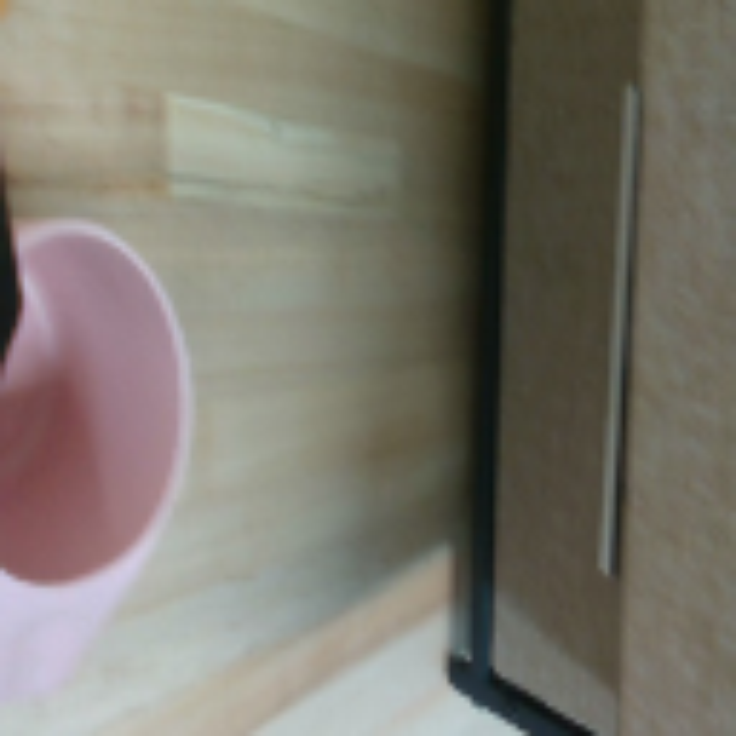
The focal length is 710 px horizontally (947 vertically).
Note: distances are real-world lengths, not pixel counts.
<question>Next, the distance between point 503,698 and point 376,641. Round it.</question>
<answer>About 11 centimetres</answer>
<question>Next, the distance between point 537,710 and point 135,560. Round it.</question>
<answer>About 36 centimetres</answer>
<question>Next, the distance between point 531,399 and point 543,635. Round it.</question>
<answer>About 13 centimetres</answer>
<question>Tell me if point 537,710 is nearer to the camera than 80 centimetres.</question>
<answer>Yes</answer>
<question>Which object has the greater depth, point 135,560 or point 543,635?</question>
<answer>Point 543,635</answer>
